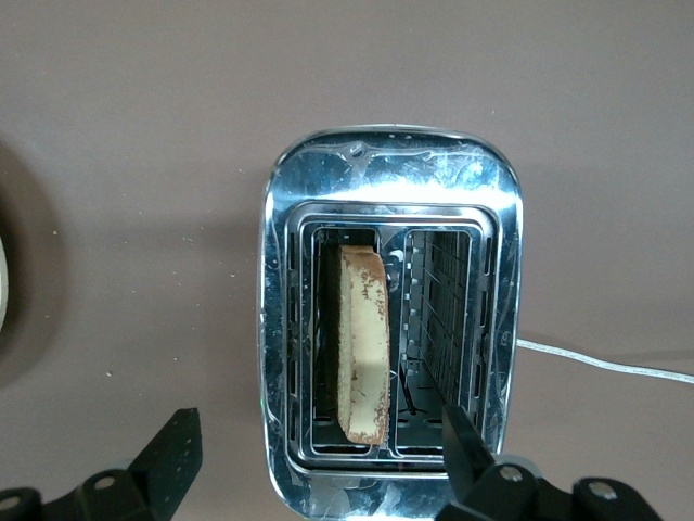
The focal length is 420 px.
If this image were shown on a transparent display and viewed from its front, is the toast at x=362, y=342 to the left or right of the toaster at x=495, y=217? Left.
With only leftward moves allowed in the camera's view, which of the toast at x=362, y=342 or the toaster at x=495, y=217 should be moved to close the gap between them? The toaster.
